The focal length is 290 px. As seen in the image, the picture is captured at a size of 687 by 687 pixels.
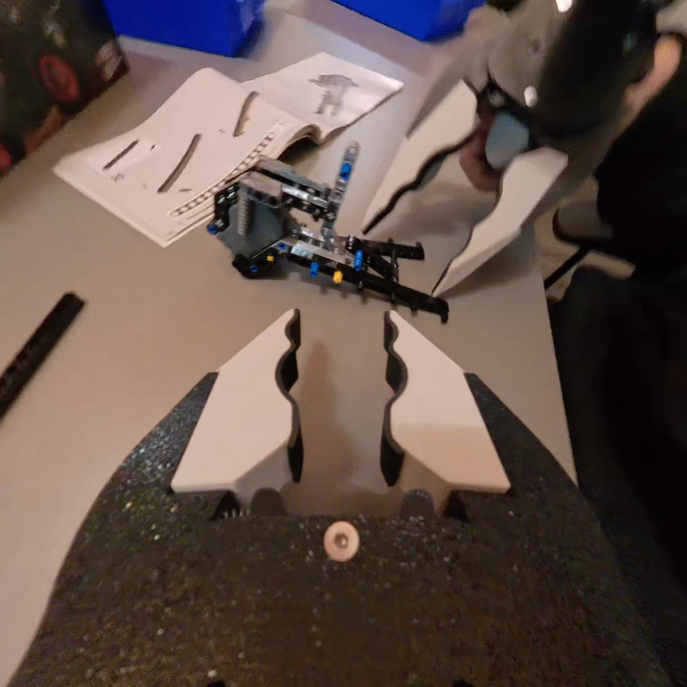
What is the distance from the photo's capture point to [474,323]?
21.2 cm

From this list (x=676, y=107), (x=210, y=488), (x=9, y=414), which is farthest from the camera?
(x=676, y=107)

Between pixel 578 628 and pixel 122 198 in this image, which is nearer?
pixel 578 628

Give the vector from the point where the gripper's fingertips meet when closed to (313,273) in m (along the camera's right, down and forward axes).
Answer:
(-0.019, -0.031, 0.035)

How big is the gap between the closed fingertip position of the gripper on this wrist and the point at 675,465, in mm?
204

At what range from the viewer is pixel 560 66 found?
0.492 ft

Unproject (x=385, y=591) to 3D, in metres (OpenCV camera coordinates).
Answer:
(0.006, 0.038, 0.044)

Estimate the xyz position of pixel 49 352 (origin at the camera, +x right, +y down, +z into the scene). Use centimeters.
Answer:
(-16.7, 0.5, 16.3)

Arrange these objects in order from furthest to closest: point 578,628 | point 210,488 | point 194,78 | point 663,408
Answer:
point 194,78
point 663,408
point 210,488
point 578,628

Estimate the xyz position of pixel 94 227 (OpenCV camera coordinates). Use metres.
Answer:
(-0.181, -0.084, 0.209)

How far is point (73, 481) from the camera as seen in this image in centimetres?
13.7

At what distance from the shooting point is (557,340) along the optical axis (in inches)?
9.06

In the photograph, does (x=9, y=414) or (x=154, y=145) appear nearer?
(x=9, y=414)

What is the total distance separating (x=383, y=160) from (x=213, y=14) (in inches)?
10.39

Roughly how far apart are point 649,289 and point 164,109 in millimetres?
462

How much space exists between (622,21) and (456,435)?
217mm

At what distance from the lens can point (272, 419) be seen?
7.8cm

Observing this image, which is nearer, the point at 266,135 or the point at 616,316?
the point at 616,316

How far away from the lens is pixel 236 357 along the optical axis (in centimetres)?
10.2

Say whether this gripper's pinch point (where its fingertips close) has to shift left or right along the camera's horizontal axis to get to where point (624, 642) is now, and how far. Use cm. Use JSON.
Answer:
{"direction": "right", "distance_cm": 4.2}

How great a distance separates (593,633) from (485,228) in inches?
7.40

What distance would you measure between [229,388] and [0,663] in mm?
142

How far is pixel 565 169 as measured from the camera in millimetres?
162

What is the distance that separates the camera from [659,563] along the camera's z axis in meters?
0.156

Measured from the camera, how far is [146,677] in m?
0.037

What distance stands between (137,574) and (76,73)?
1.330 ft

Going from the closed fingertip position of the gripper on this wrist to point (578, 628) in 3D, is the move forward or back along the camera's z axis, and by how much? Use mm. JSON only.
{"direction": "back", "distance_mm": 112}
